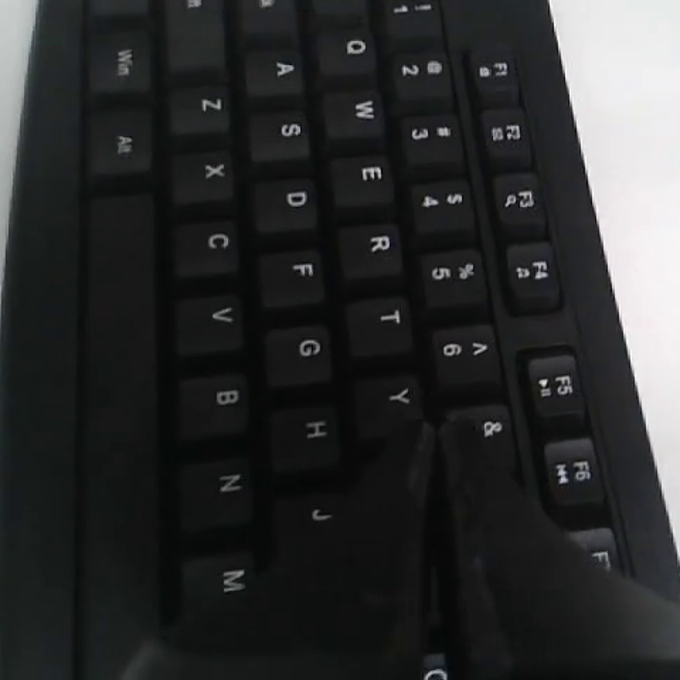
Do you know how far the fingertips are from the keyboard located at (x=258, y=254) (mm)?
The gap from the gripper tips to the keyboard located at (x=258, y=254) is around 79 mm.

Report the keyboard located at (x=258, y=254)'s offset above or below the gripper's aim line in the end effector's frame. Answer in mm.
The up/down offset of the keyboard located at (x=258, y=254) from the tool axis, in the gripper frame, is 28 mm up.

